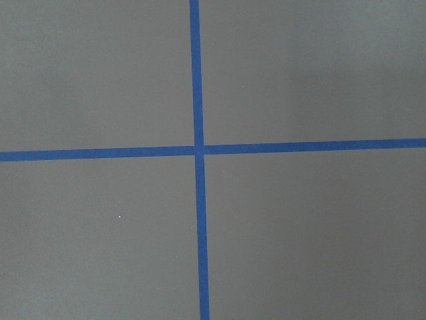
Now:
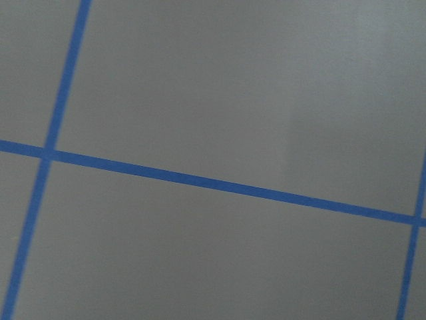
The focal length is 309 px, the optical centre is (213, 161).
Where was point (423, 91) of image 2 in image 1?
out of view
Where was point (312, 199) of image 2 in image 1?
out of view
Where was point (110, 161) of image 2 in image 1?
[253, 144]
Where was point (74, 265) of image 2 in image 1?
[243, 241]
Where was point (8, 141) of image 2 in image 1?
[165, 146]
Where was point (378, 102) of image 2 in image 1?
out of view
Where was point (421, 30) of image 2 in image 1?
out of view
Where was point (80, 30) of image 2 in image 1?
[201, 34]
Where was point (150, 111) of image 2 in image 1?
[278, 91]
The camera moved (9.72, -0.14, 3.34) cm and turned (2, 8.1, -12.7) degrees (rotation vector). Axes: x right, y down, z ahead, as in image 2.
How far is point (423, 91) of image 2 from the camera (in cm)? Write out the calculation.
In image 1: out of view, so can't triangulate
Estimated depth ~ 35.4 cm
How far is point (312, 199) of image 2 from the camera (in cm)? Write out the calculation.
In image 1: out of view, so can't triangulate
Estimated depth ~ 33.1 cm
